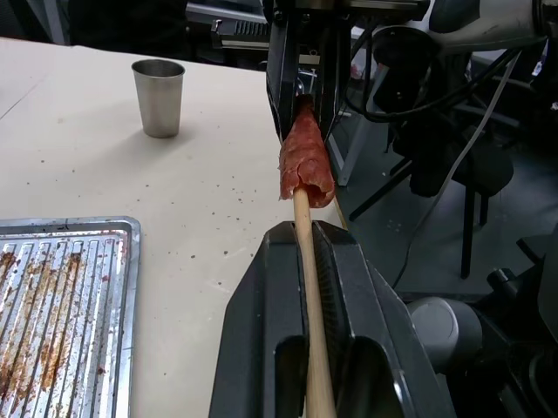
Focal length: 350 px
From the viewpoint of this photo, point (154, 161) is 16.2 in away.
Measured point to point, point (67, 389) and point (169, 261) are 4.7 in apart.
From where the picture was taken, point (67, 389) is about 8.2 in away.
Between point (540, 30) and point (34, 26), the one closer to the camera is point (540, 30).
